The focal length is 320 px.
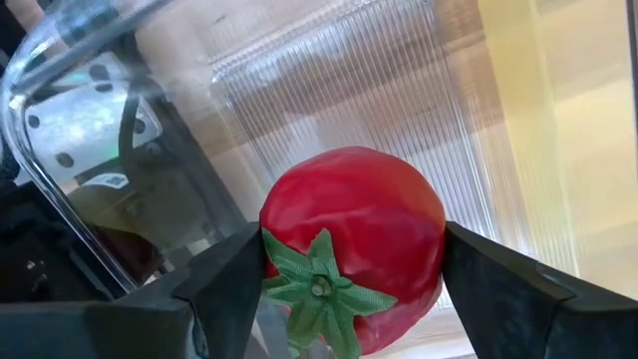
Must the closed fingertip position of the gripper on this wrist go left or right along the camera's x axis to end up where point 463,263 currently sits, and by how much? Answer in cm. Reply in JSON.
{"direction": "right", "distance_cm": 2.8}

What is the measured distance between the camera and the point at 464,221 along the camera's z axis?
0.646 ft

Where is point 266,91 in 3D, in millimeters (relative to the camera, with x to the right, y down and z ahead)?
(-30, -50, 174)

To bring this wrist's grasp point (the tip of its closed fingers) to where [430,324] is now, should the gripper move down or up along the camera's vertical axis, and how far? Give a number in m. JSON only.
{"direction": "down", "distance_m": 0.087}

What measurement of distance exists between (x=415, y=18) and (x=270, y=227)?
12.2 cm

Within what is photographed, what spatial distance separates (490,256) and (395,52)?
116 millimetres

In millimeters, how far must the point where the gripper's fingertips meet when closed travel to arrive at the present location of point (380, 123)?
87

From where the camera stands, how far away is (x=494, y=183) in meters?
0.185

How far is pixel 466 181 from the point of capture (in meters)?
0.186

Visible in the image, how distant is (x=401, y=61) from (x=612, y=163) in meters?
0.129

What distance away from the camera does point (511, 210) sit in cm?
19.2

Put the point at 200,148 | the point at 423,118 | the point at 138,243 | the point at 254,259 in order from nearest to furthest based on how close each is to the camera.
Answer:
the point at 254,259 → the point at 138,243 → the point at 423,118 → the point at 200,148

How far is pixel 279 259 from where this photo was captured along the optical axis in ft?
0.305

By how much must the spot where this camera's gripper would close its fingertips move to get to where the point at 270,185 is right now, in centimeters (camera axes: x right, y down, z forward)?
(-4.2, -1.7, 9.1)

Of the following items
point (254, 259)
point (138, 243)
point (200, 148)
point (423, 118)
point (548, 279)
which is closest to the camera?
point (548, 279)

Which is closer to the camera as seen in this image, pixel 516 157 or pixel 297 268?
pixel 297 268

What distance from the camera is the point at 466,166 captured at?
182mm

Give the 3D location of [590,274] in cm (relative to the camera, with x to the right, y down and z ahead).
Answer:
(17.1, 5.8, 20.4)

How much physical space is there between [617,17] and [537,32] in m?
0.033

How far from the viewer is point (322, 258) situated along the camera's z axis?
8.8 centimetres

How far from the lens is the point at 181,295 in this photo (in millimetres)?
60

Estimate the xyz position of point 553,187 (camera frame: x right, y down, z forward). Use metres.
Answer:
(0.133, 0.003, 0.184)

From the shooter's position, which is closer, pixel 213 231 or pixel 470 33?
pixel 470 33

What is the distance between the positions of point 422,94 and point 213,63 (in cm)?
11.1

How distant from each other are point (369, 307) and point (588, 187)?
17.0cm

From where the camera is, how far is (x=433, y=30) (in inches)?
6.05
